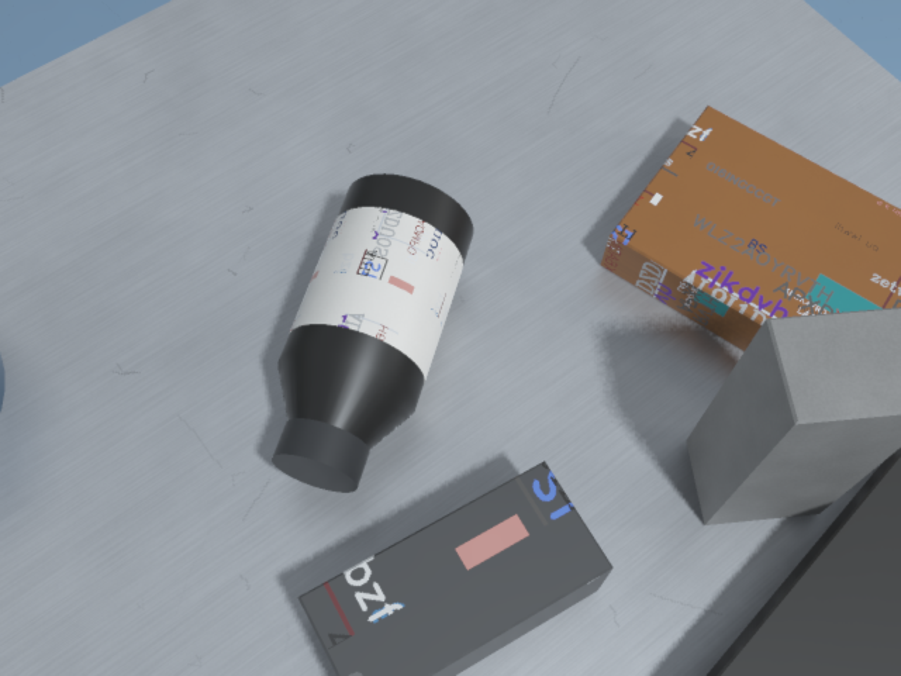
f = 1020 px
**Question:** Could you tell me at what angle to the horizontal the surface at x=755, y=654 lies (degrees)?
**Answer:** 0°

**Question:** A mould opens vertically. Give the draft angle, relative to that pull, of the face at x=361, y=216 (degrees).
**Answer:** 61°

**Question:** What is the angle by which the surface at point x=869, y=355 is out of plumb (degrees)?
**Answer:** 90°

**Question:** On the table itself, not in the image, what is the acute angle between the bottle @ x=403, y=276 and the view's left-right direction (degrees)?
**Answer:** 74°

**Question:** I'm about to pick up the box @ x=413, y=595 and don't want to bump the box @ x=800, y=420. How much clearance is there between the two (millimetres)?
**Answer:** 46 mm

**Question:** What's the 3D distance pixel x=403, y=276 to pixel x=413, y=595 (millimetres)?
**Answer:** 105 mm

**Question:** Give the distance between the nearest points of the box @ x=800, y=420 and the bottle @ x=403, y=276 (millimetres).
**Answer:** 95 mm

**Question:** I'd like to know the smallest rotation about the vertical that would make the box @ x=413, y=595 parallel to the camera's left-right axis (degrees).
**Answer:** 30°

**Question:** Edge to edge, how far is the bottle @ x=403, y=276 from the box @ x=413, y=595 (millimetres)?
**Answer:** 25 mm

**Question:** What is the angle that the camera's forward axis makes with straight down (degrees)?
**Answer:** 26°

